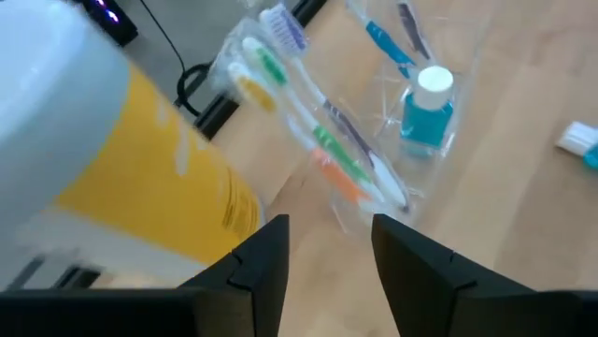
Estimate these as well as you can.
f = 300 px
does the gripper's pointing line pass within 3.6cm of the small blue bottle @ (x=428, y=104)
(yes/no) Answer: No
Forward gap along the approach axis between gripper tips and the small blue bottle @ (x=428, y=104)? Answer: 11.5cm
